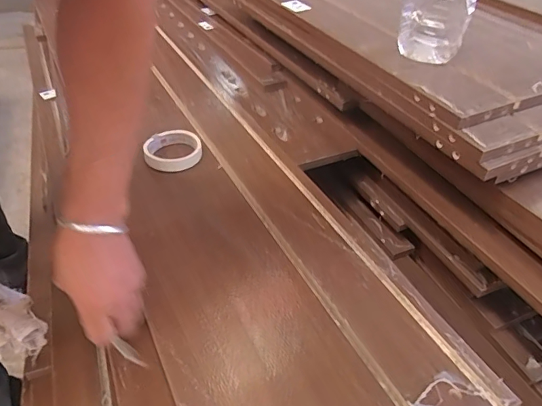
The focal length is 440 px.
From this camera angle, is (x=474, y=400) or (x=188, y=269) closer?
(x=474, y=400)

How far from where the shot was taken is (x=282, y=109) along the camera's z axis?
38.18 inches

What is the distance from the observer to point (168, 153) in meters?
0.724

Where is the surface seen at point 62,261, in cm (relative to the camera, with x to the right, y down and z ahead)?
(-20.2, 5.7, 41.4)

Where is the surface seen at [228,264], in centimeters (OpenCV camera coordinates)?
(-5.5, 7.8, 54.5)

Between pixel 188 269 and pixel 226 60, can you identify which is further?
pixel 226 60

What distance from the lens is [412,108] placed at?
668 mm

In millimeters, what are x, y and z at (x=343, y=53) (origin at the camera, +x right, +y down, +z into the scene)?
(125, -260, 782)

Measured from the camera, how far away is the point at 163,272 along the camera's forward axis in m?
0.532

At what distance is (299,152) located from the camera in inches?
33.49

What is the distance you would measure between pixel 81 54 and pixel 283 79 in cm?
68.0

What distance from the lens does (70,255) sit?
41.2 centimetres

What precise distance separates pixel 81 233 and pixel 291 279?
247 mm

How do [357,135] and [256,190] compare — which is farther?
[357,135]

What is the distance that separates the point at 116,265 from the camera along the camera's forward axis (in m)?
0.432

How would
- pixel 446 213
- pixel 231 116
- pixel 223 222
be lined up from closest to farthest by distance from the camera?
pixel 223 222 < pixel 446 213 < pixel 231 116

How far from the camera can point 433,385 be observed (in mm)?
431

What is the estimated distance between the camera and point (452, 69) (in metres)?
0.718

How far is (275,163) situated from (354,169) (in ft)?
0.883

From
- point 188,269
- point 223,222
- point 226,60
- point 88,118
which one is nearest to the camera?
point 88,118

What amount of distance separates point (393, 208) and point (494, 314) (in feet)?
0.833

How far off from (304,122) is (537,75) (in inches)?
16.28

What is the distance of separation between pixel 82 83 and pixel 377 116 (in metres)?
0.573
